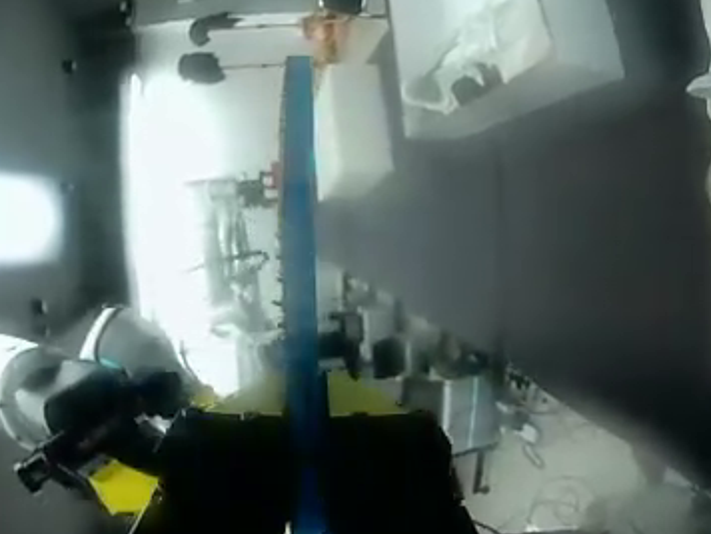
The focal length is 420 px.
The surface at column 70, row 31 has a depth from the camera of 3.04 meters.
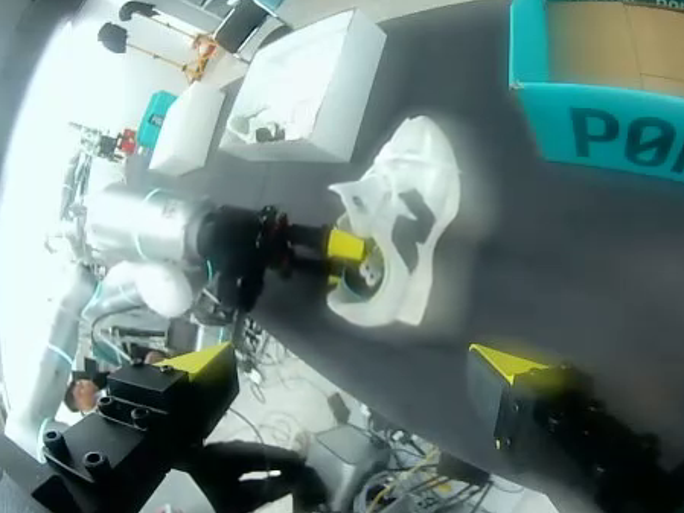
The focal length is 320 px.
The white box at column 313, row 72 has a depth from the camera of 0.61 meters.
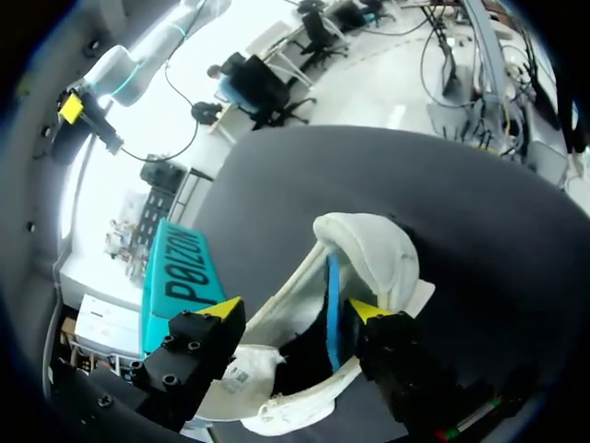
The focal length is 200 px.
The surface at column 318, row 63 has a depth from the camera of 2.41 meters.
